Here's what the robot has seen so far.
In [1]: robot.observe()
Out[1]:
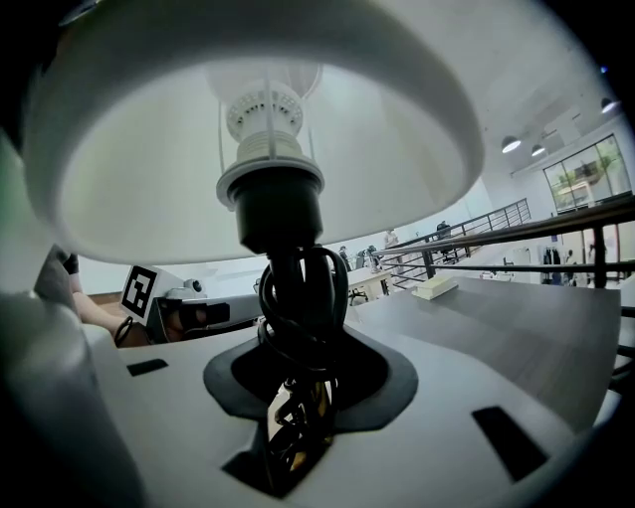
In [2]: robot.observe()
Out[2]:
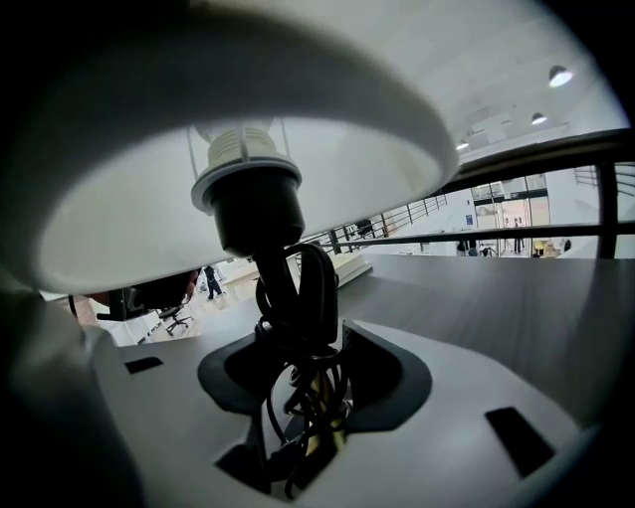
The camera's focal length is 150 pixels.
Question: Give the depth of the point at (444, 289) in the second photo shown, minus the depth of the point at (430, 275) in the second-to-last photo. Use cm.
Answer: -106.4

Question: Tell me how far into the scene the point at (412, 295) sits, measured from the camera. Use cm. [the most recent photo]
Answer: 33.2

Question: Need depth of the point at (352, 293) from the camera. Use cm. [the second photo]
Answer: 45.2

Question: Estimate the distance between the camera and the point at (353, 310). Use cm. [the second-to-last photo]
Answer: 103.5

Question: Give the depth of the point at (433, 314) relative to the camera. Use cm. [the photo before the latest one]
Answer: 60.5

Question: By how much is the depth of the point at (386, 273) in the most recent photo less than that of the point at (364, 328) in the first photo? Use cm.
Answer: 23.6

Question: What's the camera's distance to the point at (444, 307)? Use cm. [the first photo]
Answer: 61.7

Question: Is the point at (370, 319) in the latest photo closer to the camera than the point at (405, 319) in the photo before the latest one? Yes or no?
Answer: yes

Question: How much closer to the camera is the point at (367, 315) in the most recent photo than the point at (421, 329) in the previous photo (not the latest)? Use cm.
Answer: 21.4

